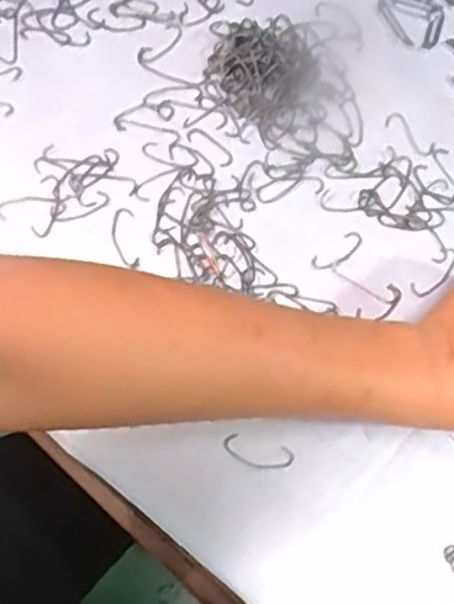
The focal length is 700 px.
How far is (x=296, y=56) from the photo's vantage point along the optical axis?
47.2 centimetres

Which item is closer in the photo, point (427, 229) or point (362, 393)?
point (362, 393)

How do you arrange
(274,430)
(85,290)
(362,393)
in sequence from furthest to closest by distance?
(274,430), (362,393), (85,290)

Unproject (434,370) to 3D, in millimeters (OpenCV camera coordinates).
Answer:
(94, 31, 318)

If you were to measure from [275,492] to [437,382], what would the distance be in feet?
0.359

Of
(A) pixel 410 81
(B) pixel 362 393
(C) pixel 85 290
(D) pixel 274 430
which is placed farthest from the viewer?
(A) pixel 410 81

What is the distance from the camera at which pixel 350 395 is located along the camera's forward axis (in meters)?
0.307

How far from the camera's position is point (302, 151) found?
17.74 inches

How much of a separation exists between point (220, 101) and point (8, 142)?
13.5 cm

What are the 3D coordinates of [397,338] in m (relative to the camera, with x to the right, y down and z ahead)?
(0.078, 0.017, 0.321)

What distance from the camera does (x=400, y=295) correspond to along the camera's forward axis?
0.420 m

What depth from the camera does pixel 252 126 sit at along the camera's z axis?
45.6cm

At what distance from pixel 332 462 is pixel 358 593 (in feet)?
0.225

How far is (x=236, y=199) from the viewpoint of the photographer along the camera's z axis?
0.436m

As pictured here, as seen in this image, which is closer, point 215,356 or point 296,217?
point 215,356

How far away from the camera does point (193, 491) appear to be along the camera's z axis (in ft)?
1.210

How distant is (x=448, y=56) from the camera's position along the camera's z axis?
48.5 cm

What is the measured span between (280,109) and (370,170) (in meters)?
0.070

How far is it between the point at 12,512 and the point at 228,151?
0.277 meters

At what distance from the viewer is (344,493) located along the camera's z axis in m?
0.373

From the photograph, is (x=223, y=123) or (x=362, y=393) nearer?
(x=362, y=393)

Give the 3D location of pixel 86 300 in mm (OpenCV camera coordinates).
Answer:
(-53, 0, 267)

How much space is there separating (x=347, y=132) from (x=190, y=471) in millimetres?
235
